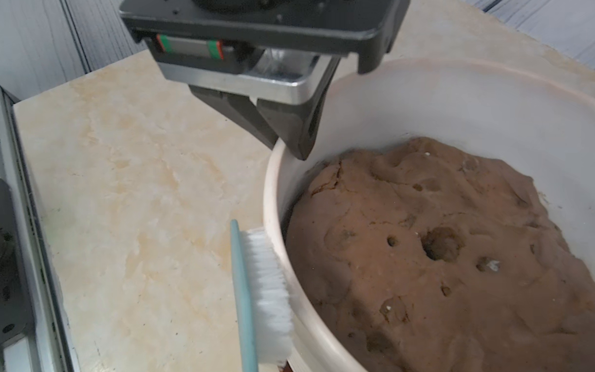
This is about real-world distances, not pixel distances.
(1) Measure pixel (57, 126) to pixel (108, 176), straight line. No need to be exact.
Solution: 13 centimetres
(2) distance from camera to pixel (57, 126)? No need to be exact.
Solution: 41 centimetres
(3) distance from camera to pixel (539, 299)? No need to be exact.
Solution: 19 centimetres
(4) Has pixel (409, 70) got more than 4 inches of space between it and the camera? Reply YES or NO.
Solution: YES
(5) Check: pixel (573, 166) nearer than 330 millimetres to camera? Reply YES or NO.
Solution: YES
